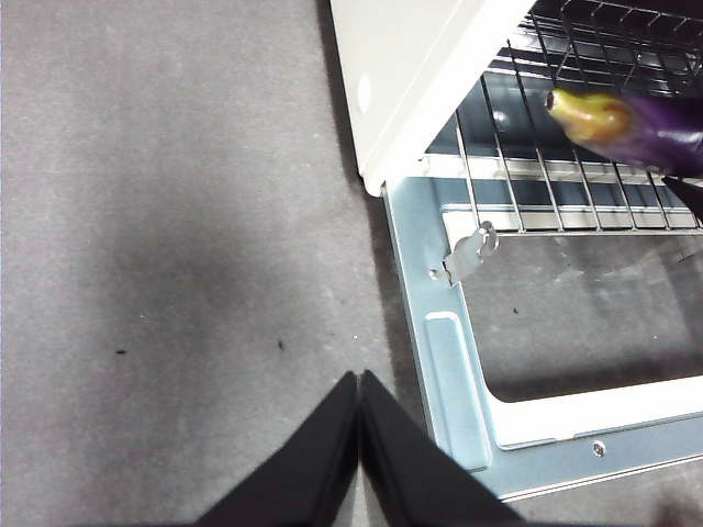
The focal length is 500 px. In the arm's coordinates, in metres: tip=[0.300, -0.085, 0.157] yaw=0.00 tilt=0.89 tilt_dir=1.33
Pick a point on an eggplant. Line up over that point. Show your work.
Eggplant: at (653, 134)
Spot straight below the gripper: (281, 459)
Error right in the image ≈ 0.173 m
Error up in the image ≈ 0.158 m
Image right, in the arm's axes = (cos(yaw), sin(yaw)) = (cos(0.00), sin(0.00)) = (1.000, 0.000)
Image up, in the arm's axes = (-sin(yaw), cos(yaw)) = (0.000, 1.000)
Move = error right * image right + error up * image up = 0.173 * (1.000, 0.000) + 0.158 * (0.000, 1.000) = (0.173, 0.158) m
Target = tip + move = (0.300, -0.085) + (0.173, 0.158) = (0.473, 0.073) m
Distance to move = sqrt(0.173^2 + 0.158^2) = 0.234 m
Lined up before moving (within 0.02 m)? 0.234 >= 0.02, so no
